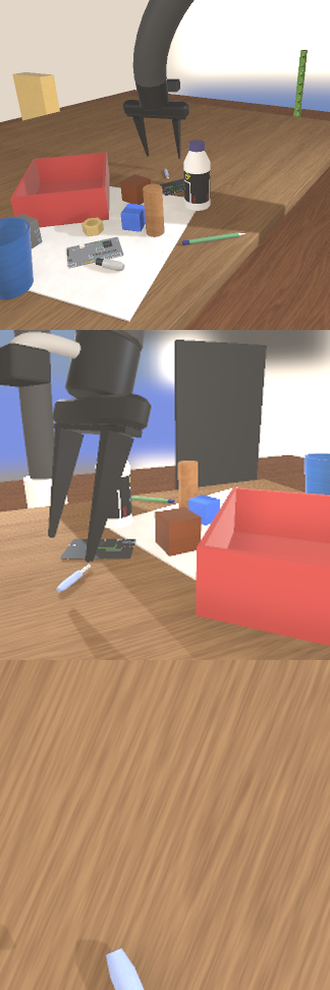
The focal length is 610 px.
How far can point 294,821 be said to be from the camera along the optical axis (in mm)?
199

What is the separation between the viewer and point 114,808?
0.644 ft

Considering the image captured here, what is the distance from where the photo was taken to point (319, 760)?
20.3 cm

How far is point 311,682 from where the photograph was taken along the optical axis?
0.679 ft

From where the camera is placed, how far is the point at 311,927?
0.194 metres

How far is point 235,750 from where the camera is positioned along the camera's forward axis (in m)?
0.202

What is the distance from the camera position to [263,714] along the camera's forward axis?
0.670 feet

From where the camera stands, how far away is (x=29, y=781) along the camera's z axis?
19.6 centimetres
